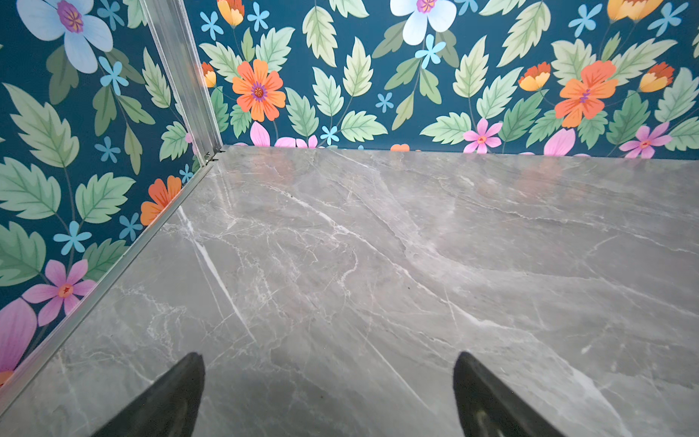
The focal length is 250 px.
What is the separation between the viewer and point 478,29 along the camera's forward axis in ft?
1.194

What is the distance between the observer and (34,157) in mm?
214

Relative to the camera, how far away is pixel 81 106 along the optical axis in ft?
0.824

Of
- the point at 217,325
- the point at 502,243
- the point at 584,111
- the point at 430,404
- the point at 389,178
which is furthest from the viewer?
the point at 584,111

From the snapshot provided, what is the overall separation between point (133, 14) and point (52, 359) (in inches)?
14.75

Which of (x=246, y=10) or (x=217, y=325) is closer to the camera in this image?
(x=217, y=325)

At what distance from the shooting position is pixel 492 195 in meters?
0.340

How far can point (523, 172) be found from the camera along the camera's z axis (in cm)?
38.1

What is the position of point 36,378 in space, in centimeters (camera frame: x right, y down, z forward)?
(-22.2, 10.6, 15.8)

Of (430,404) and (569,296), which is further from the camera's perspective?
(569,296)

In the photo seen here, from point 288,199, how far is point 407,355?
0.215m

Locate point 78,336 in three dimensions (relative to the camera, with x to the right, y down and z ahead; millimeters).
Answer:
(-216, 87, 181)

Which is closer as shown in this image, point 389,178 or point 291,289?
point 291,289

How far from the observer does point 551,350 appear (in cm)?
19.6

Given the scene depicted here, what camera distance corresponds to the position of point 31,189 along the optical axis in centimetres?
21.2

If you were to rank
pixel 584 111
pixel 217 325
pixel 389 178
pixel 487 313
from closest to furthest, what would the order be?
pixel 217 325
pixel 487 313
pixel 389 178
pixel 584 111

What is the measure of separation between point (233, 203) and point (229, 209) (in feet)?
0.038

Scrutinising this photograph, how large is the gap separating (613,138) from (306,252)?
51.7cm

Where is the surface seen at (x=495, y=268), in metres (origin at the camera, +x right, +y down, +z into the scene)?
(0.136, 0.045, 0.250)

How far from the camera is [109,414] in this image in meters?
0.147

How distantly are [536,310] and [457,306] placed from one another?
63 millimetres

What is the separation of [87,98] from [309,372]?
0.355m

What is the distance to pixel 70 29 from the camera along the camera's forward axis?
238 millimetres
